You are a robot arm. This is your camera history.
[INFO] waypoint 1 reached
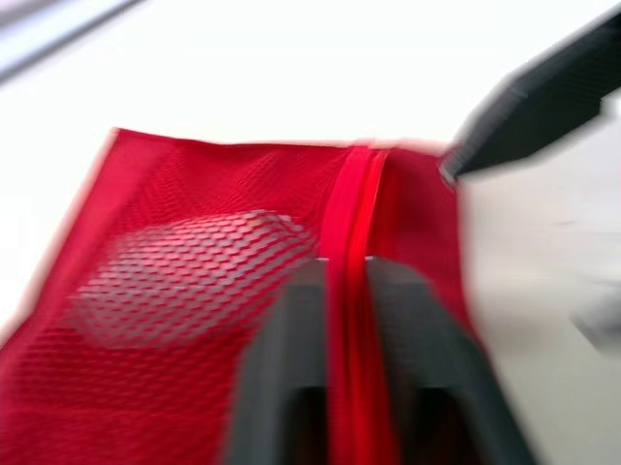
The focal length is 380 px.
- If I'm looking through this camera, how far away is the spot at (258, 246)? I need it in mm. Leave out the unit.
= 123
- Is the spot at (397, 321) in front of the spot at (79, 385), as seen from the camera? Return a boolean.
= true
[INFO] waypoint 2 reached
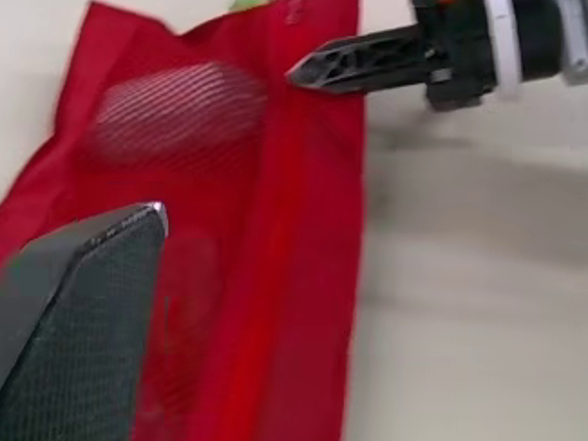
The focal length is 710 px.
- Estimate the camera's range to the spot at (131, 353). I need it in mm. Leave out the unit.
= 92
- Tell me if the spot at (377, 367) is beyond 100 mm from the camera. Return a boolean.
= true
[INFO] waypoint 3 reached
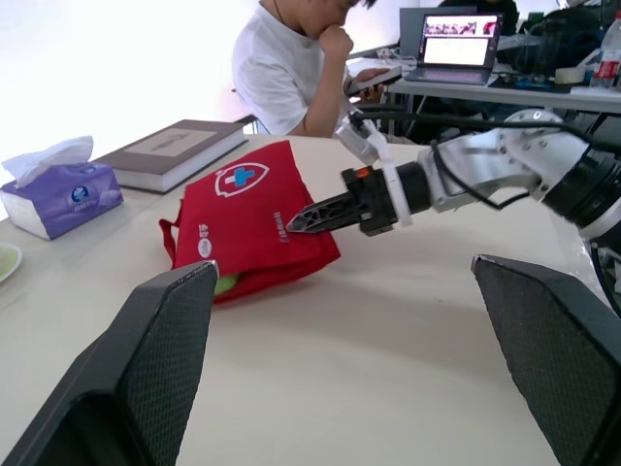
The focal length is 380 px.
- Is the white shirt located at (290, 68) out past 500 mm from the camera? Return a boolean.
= true
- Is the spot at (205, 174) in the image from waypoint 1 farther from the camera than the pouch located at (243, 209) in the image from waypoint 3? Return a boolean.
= false
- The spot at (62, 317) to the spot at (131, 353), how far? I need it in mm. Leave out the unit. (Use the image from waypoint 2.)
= 21
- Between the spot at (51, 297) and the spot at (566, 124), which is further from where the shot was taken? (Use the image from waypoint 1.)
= spot at (51, 297)
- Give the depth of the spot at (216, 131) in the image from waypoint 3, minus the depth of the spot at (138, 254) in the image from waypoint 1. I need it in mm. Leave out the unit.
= 608
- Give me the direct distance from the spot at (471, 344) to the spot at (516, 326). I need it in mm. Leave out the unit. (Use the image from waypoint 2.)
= 23
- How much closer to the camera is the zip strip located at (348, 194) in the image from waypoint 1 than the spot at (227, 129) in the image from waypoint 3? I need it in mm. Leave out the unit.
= 632
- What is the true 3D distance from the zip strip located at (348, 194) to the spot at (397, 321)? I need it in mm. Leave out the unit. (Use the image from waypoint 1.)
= 59
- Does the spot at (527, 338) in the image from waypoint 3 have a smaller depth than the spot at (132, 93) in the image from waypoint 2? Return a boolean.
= true
